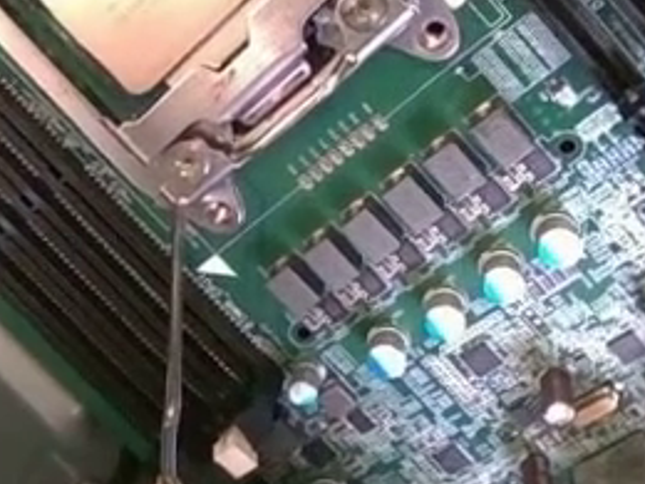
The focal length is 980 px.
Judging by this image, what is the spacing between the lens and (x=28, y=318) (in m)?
0.220

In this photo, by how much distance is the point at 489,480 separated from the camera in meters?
0.223

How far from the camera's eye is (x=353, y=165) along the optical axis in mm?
195

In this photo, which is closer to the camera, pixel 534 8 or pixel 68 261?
pixel 534 8

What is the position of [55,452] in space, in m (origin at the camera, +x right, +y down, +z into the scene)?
(-0.063, 0.050, 0.224)

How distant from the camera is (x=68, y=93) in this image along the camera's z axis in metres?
0.194

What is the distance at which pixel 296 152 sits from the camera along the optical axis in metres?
0.196

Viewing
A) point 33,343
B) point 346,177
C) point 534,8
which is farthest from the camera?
point 33,343

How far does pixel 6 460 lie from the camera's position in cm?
21.0

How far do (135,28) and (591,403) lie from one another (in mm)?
118

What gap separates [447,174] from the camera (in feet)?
0.614

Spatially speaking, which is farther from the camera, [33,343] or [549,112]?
[33,343]

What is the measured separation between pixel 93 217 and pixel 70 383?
0.048 meters

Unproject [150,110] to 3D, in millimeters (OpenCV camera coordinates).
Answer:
(-34, -26, 189)

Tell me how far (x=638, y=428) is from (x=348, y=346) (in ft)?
0.199

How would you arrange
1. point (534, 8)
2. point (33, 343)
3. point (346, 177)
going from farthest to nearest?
point (33, 343)
point (346, 177)
point (534, 8)

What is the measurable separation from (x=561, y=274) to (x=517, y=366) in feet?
0.075

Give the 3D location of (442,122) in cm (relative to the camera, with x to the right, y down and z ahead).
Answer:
(2.2, -2.2, 18.9)

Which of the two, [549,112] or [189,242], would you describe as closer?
[549,112]

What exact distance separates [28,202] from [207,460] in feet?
0.229

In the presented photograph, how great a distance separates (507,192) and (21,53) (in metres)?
0.100

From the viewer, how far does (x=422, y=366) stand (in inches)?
8.40

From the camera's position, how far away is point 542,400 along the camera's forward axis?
206 mm
